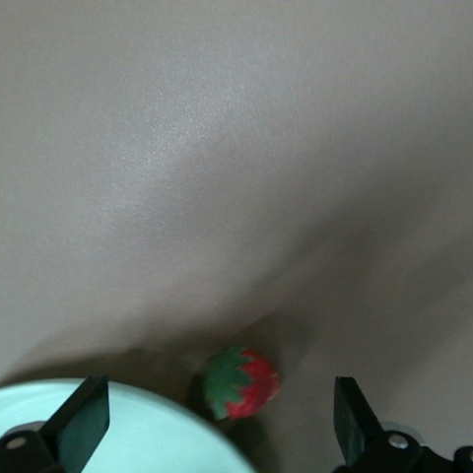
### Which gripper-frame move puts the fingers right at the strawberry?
0.8 cm right; 0.3 cm up; 0.1 cm back

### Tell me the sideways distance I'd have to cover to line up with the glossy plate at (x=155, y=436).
3.5 cm left

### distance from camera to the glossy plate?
19.0 cm

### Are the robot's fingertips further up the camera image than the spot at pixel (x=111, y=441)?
yes

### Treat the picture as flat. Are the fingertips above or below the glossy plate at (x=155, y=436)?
above

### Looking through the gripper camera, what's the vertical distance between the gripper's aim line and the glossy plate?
3.8 cm down

